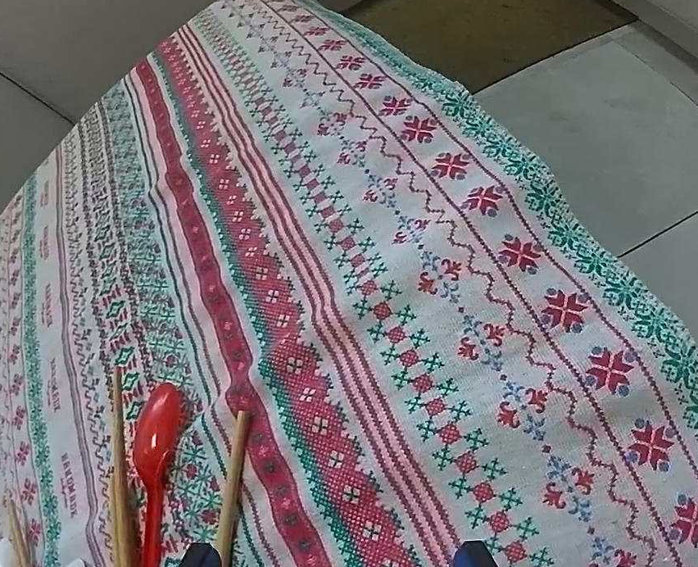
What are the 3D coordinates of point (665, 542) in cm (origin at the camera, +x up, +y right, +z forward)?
(-7.3, 10.1, 11.9)

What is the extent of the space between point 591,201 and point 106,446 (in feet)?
1.760

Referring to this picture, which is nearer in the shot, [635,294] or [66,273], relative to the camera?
[635,294]

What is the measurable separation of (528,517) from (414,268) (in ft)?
0.330

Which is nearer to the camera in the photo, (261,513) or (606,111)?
(261,513)

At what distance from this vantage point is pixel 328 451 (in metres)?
0.181

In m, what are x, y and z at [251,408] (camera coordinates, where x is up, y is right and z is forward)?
(-0.051, -0.041, 0.203)

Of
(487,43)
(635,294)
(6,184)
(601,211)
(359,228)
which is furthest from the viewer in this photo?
(6,184)

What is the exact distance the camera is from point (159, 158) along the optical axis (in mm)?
329

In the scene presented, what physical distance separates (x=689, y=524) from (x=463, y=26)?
819 millimetres

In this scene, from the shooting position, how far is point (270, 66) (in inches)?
12.49

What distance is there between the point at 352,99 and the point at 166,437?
0.641 ft

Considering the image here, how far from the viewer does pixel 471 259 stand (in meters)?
0.188

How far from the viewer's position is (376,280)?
200mm

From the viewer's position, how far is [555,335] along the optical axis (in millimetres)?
165

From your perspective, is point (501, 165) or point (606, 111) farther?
point (606, 111)

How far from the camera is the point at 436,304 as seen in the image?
18.9 cm

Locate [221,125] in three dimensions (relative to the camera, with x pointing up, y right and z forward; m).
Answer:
(0.103, -0.078, 0.304)

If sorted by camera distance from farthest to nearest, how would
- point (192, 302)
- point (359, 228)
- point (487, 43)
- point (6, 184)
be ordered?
1. point (6, 184)
2. point (487, 43)
3. point (192, 302)
4. point (359, 228)

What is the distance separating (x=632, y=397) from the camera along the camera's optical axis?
142mm

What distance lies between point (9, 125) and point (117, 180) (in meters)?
0.630

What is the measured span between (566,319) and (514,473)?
5.7 centimetres

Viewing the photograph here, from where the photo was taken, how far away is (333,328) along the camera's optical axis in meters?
0.201
